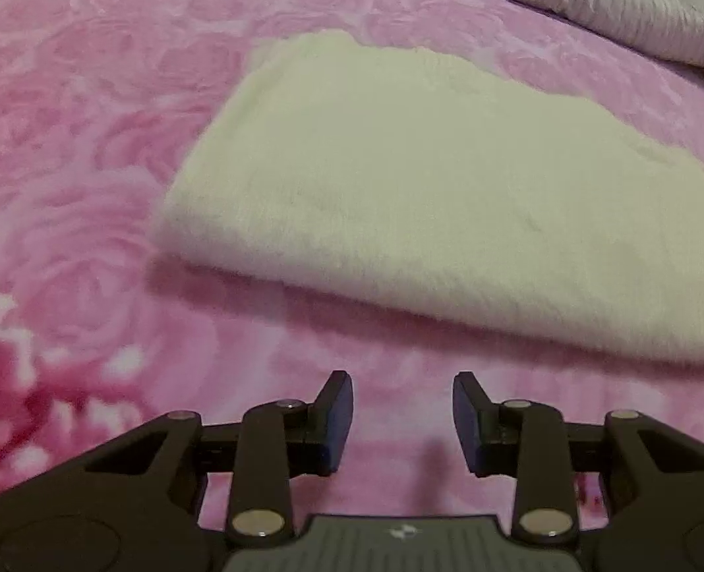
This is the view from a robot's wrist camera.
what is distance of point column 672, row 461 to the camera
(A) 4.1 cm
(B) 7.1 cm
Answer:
B
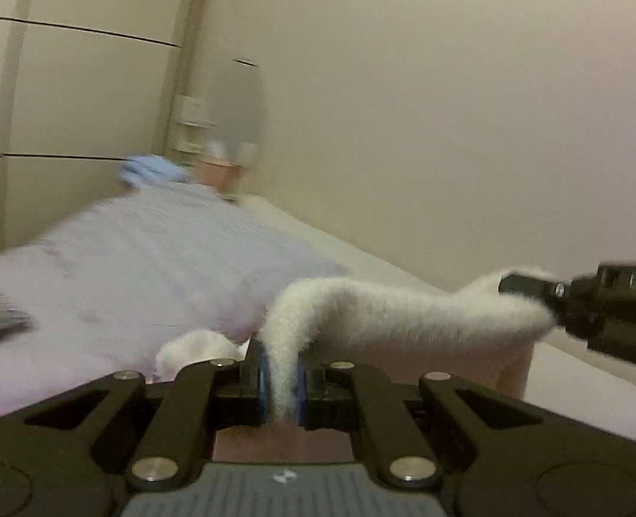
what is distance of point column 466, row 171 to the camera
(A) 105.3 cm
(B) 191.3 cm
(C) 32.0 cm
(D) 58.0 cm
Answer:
A
